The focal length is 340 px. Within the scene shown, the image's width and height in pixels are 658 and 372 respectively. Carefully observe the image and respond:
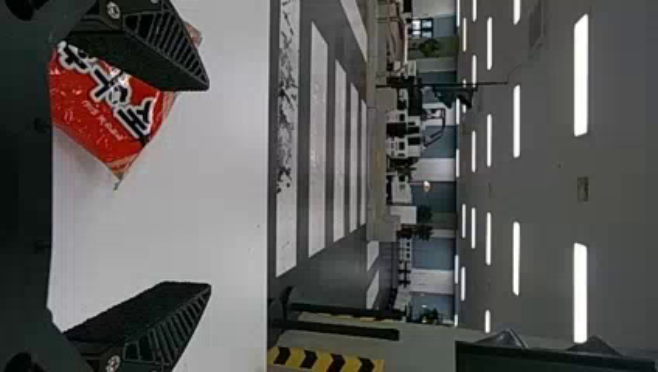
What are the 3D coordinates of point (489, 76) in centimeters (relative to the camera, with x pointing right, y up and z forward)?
(368.6, 256.5, 795.7)

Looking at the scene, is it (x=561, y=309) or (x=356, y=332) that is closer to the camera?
(x=356, y=332)

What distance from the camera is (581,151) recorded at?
3.60m

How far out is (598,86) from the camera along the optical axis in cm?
326.1

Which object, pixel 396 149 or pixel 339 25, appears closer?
pixel 339 25

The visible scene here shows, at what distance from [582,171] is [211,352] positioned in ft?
13.72

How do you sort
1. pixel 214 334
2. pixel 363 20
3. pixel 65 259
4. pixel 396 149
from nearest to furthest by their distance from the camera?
pixel 65 259 < pixel 214 334 < pixel 363 20 < pixel 396 149

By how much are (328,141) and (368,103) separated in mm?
2903

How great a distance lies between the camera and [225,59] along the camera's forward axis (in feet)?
1.53

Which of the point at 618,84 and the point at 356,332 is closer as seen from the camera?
the point at 356,332

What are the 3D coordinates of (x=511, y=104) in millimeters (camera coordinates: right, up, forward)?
(3317, 1501, 6279)

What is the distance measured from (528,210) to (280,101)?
15.028 ft

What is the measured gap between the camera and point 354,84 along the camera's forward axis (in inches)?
205.10

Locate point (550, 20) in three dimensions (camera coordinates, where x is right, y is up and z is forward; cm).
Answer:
(290.4, 220.7, 449.2)

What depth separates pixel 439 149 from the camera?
11.56m

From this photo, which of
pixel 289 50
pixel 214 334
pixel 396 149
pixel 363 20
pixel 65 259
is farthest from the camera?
pixel 396 149

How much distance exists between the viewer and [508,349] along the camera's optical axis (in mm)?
1375

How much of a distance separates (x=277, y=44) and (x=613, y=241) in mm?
3308

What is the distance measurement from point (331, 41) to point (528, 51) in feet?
11.36

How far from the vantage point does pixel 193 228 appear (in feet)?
1.32

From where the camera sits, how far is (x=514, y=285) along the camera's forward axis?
5852 millimetres

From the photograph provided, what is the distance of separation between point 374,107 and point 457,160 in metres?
5.77

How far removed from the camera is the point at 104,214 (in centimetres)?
28.7
